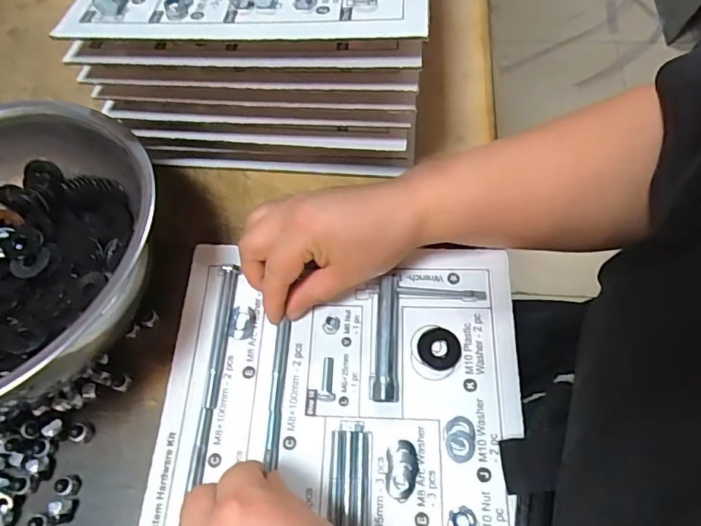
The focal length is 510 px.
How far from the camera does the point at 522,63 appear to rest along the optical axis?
58.63 inches

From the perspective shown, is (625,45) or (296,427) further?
(625,45)

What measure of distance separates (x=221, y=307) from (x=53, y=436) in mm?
137

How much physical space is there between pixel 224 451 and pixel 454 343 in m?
0.171

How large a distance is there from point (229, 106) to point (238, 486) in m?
0.258

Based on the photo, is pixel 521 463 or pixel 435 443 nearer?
pixel 521 463

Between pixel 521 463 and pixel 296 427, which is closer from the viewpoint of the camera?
pixel 521 463

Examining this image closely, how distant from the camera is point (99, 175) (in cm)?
40.8

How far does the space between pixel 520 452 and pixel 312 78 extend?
268 mm

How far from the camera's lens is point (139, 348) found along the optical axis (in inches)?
14.53

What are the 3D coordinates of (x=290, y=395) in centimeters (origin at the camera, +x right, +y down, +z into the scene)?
(-4.1, 9.1, 34.9)

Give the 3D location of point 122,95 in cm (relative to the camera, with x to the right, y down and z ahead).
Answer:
(-16.7, -12.3, 37.2)

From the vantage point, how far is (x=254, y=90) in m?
0.356

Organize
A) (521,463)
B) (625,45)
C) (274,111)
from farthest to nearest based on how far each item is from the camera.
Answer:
1. (625,45)
2. (274,111)
3. (521,463)

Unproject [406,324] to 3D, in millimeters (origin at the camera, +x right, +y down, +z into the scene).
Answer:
(40, 45, 365)

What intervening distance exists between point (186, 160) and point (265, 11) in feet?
0.520

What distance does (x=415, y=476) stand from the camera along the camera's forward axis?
320 mm

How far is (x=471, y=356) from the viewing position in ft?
1.158

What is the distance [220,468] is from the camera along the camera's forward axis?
330mm

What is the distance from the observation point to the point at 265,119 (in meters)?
0.382

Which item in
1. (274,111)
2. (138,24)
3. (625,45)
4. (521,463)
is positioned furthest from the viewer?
(625,45)

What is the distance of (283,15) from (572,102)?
4.307 ft

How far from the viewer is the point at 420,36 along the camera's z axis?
306 millimetres
